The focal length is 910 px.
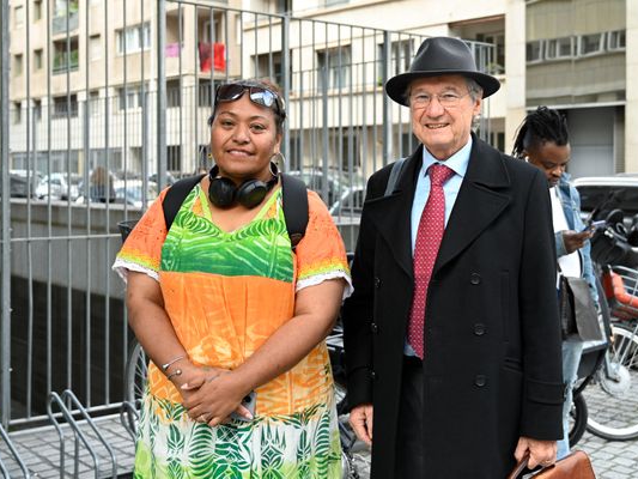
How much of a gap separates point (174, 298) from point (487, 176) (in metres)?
1.00

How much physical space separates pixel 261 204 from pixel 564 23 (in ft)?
86.7

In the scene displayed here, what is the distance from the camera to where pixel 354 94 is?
316 inches

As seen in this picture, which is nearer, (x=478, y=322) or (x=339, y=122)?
(x=478, y=322)

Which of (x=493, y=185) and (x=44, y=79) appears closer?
(x=493, y=185)

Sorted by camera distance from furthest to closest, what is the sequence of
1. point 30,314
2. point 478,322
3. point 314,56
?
point 314,56 → point 30,314 → point 478,322

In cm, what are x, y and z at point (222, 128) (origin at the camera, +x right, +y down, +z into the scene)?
(-30, -34, 277)

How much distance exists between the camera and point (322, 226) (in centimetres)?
277

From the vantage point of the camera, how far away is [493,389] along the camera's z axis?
2621 millimetres

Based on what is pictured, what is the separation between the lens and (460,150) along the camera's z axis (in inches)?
109

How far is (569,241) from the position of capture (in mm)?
4145

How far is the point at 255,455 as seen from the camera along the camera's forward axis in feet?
8.81

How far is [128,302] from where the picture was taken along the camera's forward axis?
279 cm

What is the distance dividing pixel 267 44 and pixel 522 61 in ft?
70.7

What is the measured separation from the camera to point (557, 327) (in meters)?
2.66

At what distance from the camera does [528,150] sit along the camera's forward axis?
13.5 feet

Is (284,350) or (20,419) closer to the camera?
(284,350)

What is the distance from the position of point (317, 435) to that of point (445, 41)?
4.15 feet

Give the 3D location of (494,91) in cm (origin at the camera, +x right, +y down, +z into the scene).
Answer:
(56, -47, 287)

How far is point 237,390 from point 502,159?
105 cm

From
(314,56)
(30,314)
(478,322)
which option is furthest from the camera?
(314,56)

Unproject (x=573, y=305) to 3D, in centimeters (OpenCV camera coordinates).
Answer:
(111, 29, 394)

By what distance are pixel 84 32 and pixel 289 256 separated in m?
4.13
